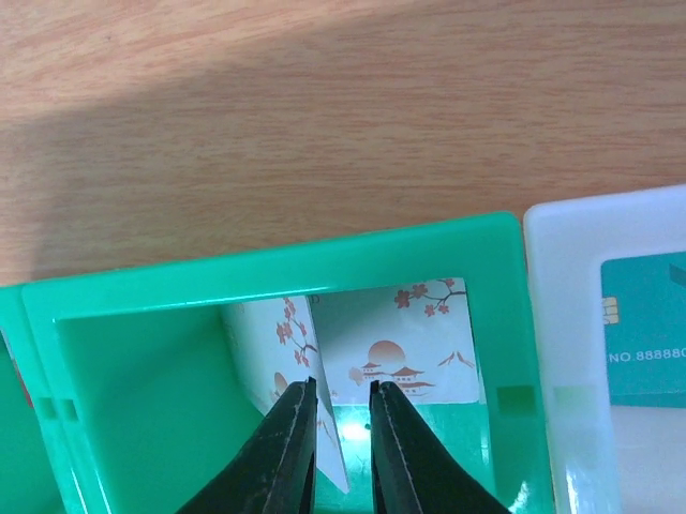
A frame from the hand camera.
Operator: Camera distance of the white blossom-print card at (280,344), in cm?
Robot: Roughly 14.2 centimeters.
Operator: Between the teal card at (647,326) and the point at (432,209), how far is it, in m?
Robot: Roughly 0.074 meters.
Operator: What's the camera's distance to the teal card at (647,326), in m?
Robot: Roughly 0.122 meters.
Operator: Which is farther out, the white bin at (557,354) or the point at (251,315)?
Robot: The point at (251,315).
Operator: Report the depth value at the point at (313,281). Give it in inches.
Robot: Roughly 3.3 inches.
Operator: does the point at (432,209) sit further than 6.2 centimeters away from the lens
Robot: Yes.
